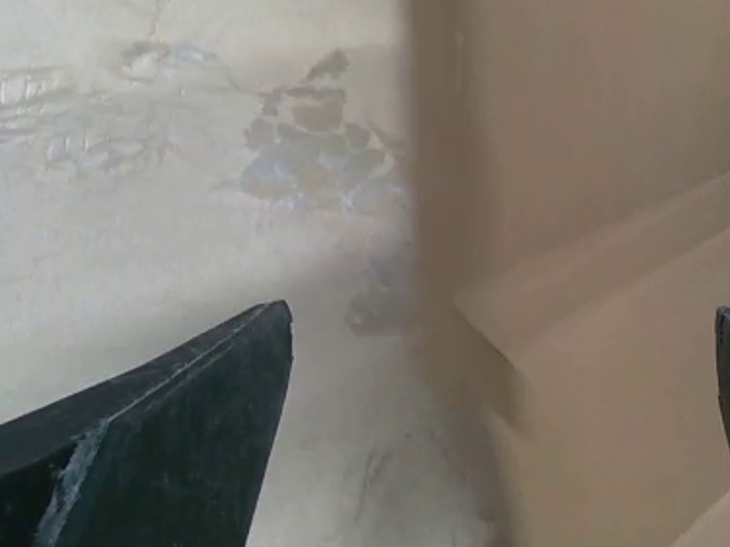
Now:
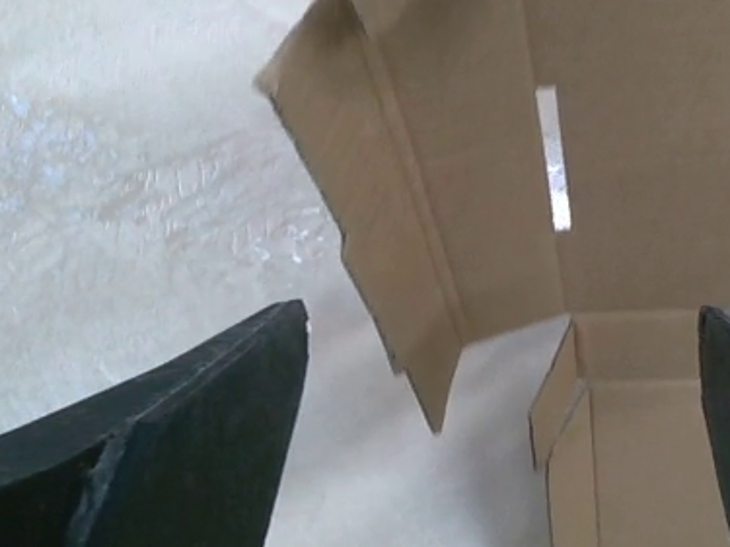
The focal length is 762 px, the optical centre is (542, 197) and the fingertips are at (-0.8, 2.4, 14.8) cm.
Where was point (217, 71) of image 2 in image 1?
[57, 16]
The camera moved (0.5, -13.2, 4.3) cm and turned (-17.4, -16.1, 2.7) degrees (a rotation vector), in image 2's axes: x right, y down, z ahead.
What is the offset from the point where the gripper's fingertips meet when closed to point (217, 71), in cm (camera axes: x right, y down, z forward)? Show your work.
Same point in image 1: (57, 16)
Lens distortion: small
With the camera's turn undone = (57, 16) rotated by (17.4, 16.1, -2.7) degrees = (270, -194)
Parallax in y = -194 - 71 = -265 px
Pixels from centre = -194 - 197 = -391 px
Depth = (focal length * move down - pixels from centre * move ahead) / parallax = (762 * (-13.2) - (-391) * 4.3) / (-265) = (-10058.4 - (-1681.3)) / (-265) = -8377.1 / (-265) = 31.6 cm
Right of the camera = (x - centre x) * depth / focal length = (217 - 542) * 31.6 / 762 = -13.5 cm
Down from the camera = (y - centre y) * depth / focal length = (71 - 197) * 31.6 / 762 = -5.2 cm
From the fingertips = (right, down, depth) - fingertips = (-13.5, -5.2, 31.6) - (-0.8, 2.4, 14.8) = (-12.7, -7.6, 16.8) cm
Between the fingers? no
